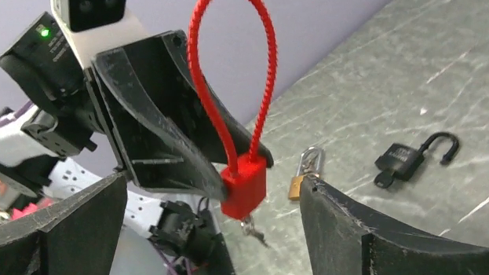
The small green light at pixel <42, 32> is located twenty-two centimetres from the end effector's fingertips.
